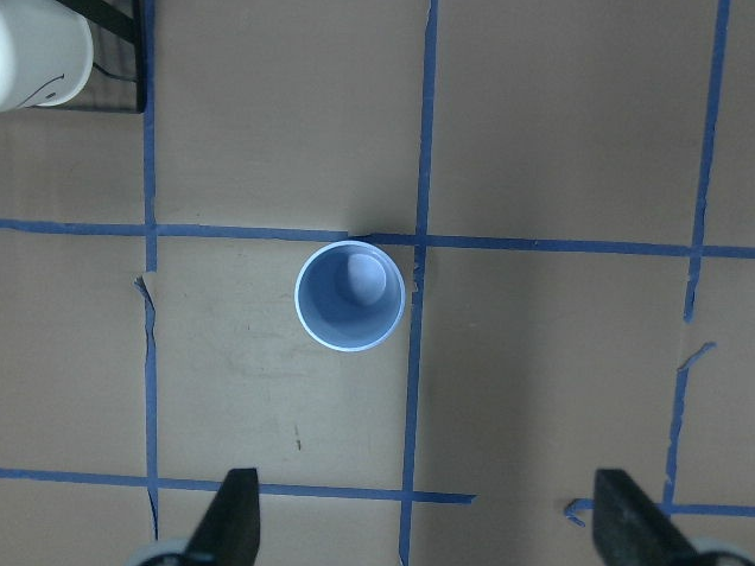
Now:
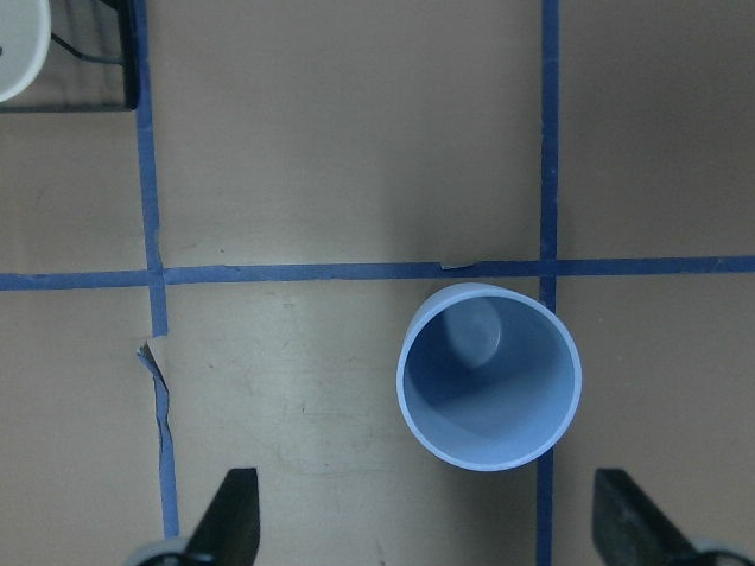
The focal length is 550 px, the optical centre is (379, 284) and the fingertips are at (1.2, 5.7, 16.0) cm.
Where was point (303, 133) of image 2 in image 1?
[258, 136]
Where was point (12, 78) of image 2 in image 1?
[68, 94]
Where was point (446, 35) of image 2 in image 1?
[359, 75]
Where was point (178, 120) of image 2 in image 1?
[172, 122]
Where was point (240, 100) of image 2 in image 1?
[216, 111]
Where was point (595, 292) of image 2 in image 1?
[452, 259]
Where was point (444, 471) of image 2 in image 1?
[343, 377]
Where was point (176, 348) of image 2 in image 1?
[161, 280]
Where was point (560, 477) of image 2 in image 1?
[424, 384]
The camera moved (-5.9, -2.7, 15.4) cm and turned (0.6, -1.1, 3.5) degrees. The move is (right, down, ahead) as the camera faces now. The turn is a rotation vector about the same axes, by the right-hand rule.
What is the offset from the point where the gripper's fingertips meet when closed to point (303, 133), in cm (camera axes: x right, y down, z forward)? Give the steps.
Same point in image 1: (258, 136)
Lens distortion: small
Corrected for the turn = (258, 136) rotated by (-0.6, 1.1, -3.5) degrees = (261, 150)
Shift in x = 261 - 303 = -42 px
Pixels from centre = 261 - 379 = -118 px
Depth = (focal length * move right - pixels from centre * move ahead) / shift = (550 * (-5.9) - (-118) * 15.4) / (-42) = (-3245 - (-1817.2)) / (-42) = -1427.8 / (-42) = 34.0 cm
Right of the camera = (x - centre x) * depth / focal length = (303 - 379) * 34.0 / 550 = -4.7 cm
Down from the camera = (y - centre y) * depth / focal length = (133 - 284) * 34.0 / 550 = -9.3 cm
From the fingertips = (right, down, depth) - fingertips = (-4.7, -9.3, 34.0) - (1.2, 5.7, 16.0) = (-5.9, -15.0, 18.0) cm
Would closing now pinch that exact spot? no
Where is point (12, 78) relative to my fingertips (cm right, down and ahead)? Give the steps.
Same point in image 1: (68, 94)
Lens distortion: small
Corrected for the turn = (68, 94) rotated by (-0.6, 1.1, -3.5) degrees = (72, 121)
Shift in x = 72 - 12 = 60 px
Pixels from centre = 72 - 379 = -307 px
Depth = (focal length * move right - pixels from centre * move ahead) / shift = (550 * (-5.9) - (-307) * 15.4) / 60 = (-3245 - (-4727.8)) / 60 = 1482.8 / 60 = 24.7 cm
Right of the camera = (x - centre x) * depth / focal length = (12 - 379) * 24.7 / 550 = -16.5 cm
Down from the camera = (y - centre y) * depth / focal length = (78 - 284) * 24.7 / 550 = -9.3 cm
From the fingertips = (right, down, depth) - fingertips = (-16.5, -9.3, 24.7) - (1.2, 5.7, 16.0) = (-17.7, -15.0, 8.7) cm
Would closing now pinch that exact spot? no
